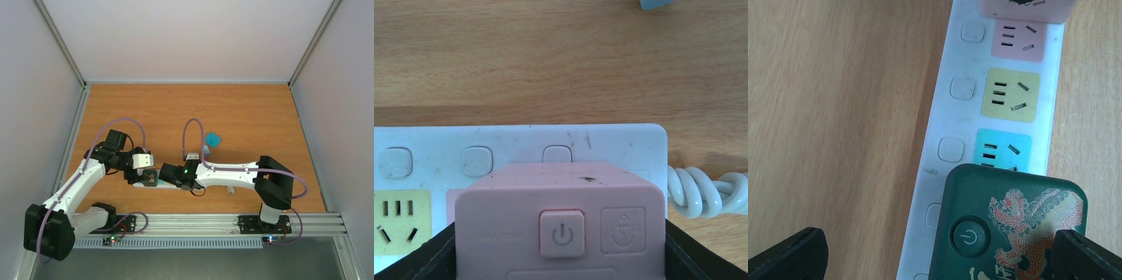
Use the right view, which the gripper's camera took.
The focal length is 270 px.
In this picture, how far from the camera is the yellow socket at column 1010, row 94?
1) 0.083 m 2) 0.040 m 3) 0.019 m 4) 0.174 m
4) 0.174 m
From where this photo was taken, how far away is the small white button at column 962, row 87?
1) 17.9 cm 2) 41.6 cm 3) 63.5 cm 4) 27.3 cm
1) 17.9 cm
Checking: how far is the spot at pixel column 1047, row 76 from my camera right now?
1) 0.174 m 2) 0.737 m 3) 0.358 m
1) 0.174 m
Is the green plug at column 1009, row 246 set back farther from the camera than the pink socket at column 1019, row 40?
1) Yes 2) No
2) No
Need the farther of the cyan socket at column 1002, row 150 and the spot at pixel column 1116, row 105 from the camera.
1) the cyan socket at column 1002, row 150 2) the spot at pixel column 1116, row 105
2) the spot at pixel column 1116, row 105
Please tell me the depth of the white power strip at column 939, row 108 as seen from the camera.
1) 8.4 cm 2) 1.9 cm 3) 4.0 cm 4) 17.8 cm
4) 17.8 cm
